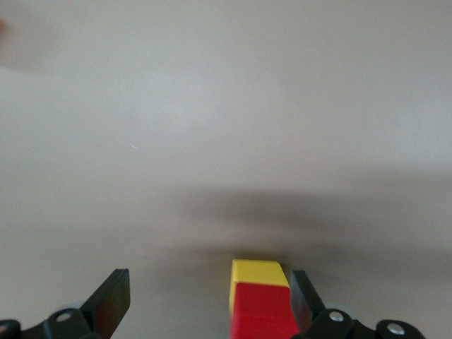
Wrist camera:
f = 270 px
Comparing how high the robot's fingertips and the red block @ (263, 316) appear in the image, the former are higher.
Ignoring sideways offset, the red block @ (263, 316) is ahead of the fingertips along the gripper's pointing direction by 4.1 cm.
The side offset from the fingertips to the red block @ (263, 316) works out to 3.7 cm right.
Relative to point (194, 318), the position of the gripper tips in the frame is higher.
